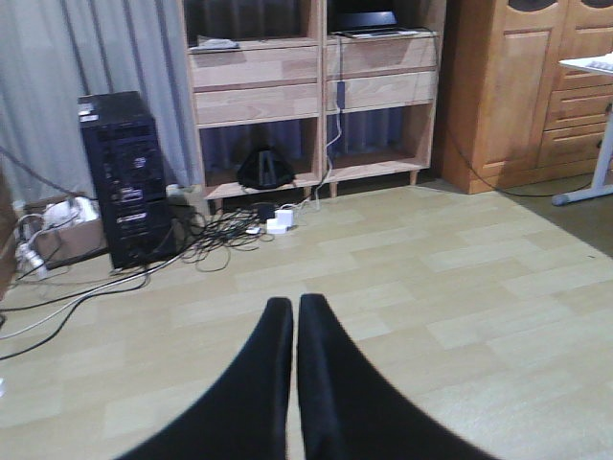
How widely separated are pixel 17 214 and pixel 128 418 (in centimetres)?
118.4

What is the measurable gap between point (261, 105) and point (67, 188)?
3.565 ft

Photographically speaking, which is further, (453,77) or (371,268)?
(453,77)

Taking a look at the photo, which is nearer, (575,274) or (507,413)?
(507,413)

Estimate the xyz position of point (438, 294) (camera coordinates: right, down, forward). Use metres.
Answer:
(0.498, 0.296, 1.665)

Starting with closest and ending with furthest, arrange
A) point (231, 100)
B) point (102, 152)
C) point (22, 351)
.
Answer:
point (22, 351)
point (102, 152)
point (231, 100)

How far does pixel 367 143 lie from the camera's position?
274.4 centimetres

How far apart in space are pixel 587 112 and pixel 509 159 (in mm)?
478

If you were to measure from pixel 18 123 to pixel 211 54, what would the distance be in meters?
0.992

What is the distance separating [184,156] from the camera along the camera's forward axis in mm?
2504

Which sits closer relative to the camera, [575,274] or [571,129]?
[575,274]

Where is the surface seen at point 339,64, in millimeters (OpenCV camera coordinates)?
(194, -645, 2105)

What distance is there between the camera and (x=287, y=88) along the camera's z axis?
208.6cm

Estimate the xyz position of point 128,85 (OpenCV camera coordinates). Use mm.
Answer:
(-798, -595, 2280)

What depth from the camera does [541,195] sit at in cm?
236.2

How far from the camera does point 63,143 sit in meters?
2.291

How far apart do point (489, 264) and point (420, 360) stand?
24.70 inches

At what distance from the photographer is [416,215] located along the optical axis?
2.222m

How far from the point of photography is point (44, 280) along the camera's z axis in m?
1.844

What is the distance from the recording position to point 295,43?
6.604 ft

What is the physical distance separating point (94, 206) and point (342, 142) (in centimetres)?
134.9

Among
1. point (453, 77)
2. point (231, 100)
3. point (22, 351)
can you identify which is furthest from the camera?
point (453, 77)

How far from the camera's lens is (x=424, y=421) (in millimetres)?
66
